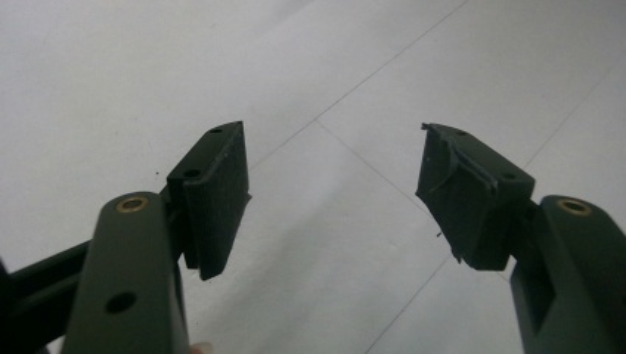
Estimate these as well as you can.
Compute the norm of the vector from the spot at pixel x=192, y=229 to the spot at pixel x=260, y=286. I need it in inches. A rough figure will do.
3 in

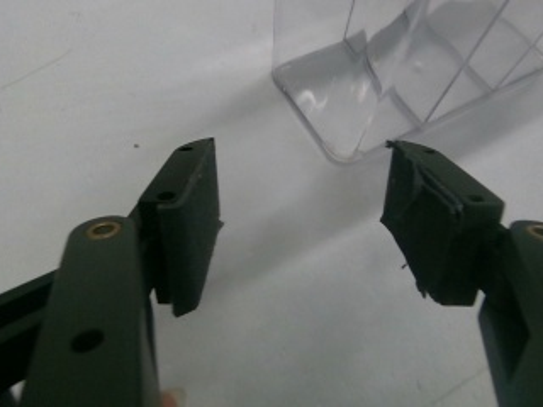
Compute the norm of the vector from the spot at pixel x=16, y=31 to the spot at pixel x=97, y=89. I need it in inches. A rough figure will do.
2 in

